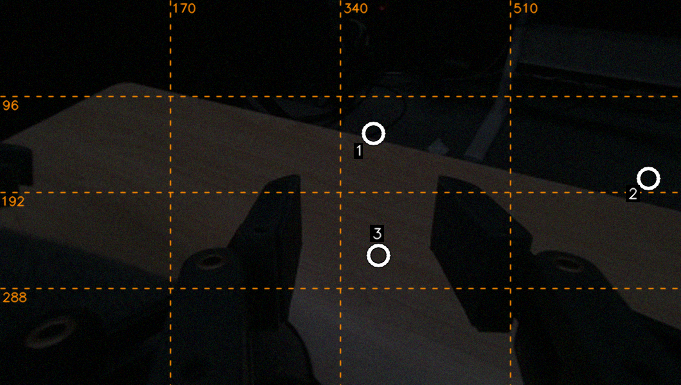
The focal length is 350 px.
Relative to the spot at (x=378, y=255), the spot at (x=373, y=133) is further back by 120.5 cm.
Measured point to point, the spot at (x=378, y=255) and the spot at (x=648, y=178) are 134.1 cm apart.
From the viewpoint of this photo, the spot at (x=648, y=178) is 115.5 cm away.
